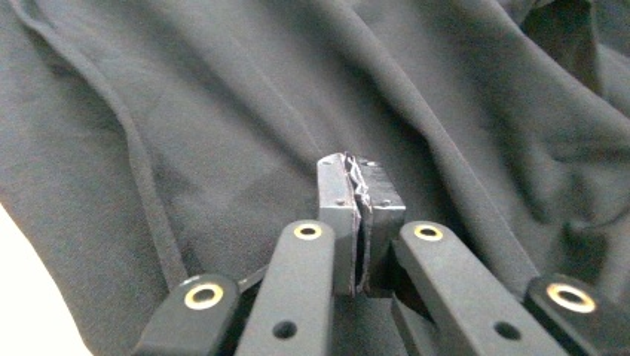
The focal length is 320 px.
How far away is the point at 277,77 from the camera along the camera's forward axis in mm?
152

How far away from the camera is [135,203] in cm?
14.9

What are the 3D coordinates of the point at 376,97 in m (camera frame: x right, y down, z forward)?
(0.032, -0.040, 0.161)

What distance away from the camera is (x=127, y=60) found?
0.17m

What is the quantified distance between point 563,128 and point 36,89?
0.27 metres

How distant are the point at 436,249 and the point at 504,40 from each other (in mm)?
156

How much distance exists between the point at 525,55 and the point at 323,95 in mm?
111

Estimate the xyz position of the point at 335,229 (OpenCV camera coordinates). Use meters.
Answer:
(0.006, 0.013, 0.083)

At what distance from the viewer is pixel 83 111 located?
6.17 inches

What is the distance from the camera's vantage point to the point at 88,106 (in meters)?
0.16

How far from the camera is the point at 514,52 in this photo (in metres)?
0.17

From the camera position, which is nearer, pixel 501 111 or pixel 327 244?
pixel 327 244

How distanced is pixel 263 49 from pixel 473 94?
119mm

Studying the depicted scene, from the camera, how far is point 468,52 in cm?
17.8

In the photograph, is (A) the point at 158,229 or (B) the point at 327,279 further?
(A) the point at 158,229

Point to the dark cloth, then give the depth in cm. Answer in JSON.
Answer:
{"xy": [223, 111], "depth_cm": 16.7}

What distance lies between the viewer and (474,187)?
0.14 m

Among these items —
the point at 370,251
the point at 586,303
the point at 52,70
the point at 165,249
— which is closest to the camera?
the point at 586,303
